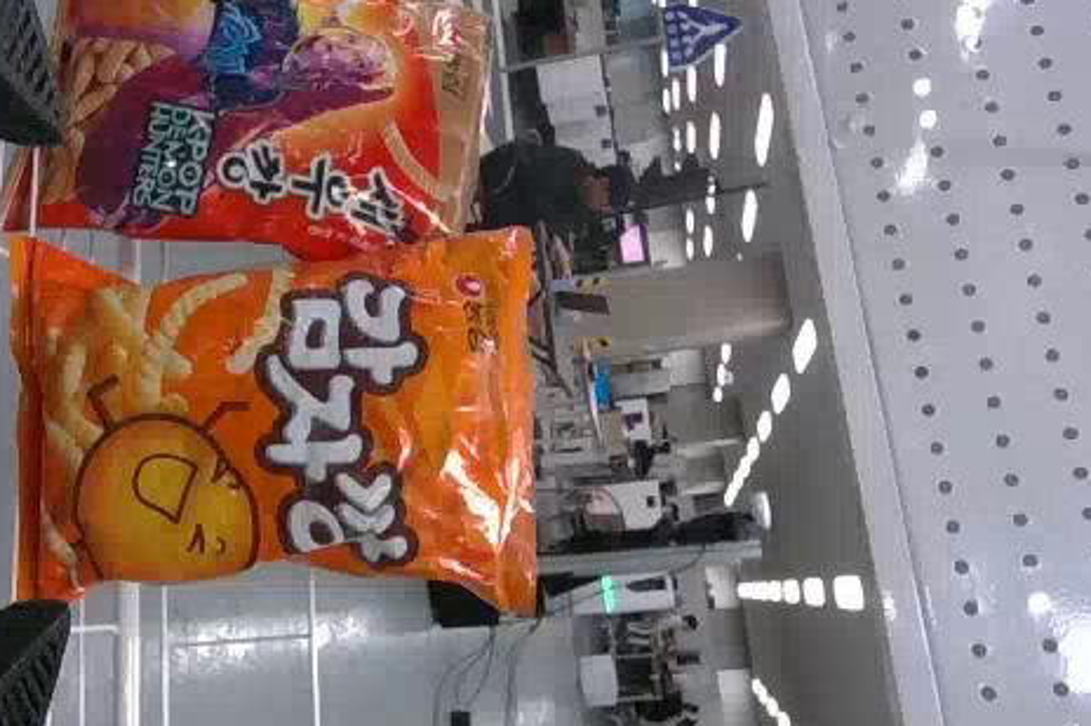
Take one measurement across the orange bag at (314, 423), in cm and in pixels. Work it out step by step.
Actual size: about 21.9 cm
Endpoints: (18, 428), (531, 421)
Size in the image = sqrt((531 - 18)^2 + (428 - 421)^2) = 513 px
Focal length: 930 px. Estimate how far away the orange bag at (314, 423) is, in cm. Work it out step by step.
Distance = focal length * actual size / size in the image = 930 * 21.9 / 513 = 39.7 cm
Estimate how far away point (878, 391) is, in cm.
38.5
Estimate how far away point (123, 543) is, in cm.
37.7
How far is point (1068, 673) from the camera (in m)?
0.35
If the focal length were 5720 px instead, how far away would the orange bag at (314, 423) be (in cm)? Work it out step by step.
Distance = focal length * actual size / size in the image = 5720 * 21.9 / 513 = 244.2 cm
